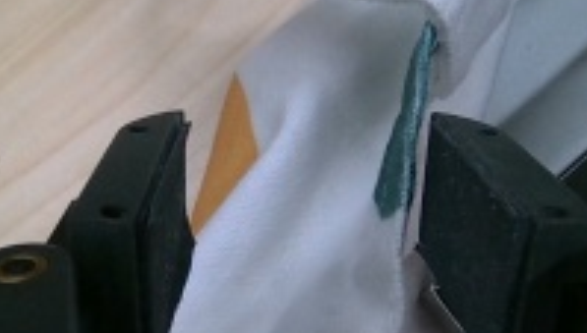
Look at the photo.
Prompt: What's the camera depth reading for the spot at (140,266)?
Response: 7.9 centimetres

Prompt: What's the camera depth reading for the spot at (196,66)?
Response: 21.6 centimetres

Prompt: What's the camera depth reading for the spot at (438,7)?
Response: 10.5 centimetres

